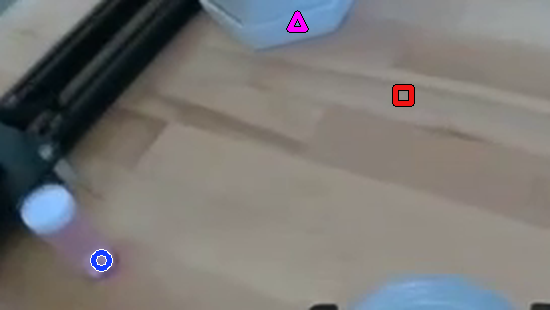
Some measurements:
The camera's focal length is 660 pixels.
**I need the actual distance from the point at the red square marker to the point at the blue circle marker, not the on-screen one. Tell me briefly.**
Roughly 219 millimetres.

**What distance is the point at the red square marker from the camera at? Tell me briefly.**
441 millimetres.

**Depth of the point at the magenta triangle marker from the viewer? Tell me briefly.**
500 millimetres, roughly.

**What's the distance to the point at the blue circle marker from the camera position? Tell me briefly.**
The camera is 410 millimetres from the point at the blue circle marker.

